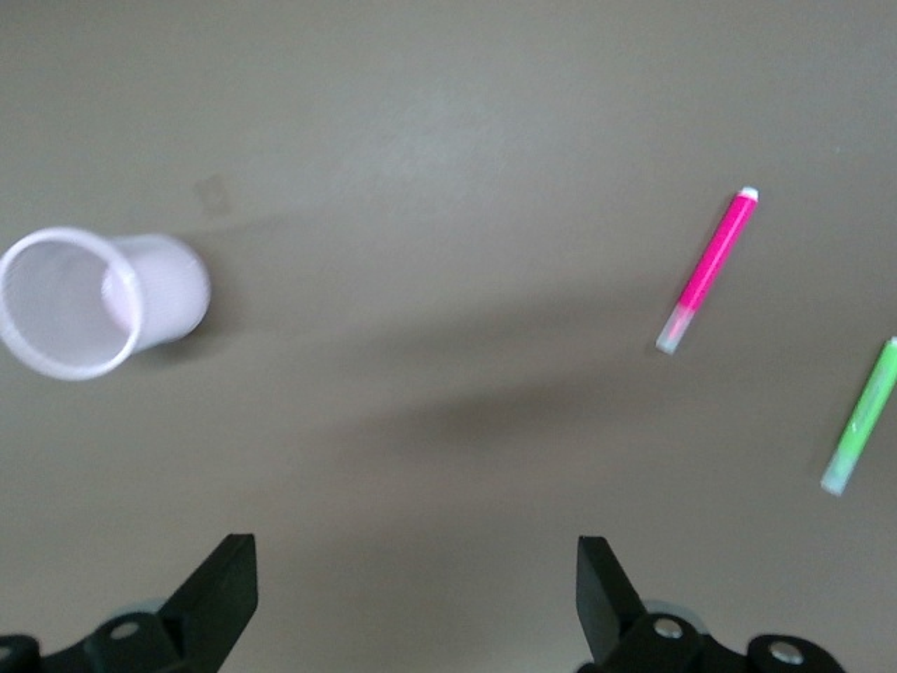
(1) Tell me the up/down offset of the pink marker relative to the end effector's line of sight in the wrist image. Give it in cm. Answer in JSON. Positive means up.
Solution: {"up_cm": 11.8}
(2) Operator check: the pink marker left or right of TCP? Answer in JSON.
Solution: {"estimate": "right"}
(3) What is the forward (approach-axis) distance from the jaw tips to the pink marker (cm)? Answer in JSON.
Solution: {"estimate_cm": 24.7}
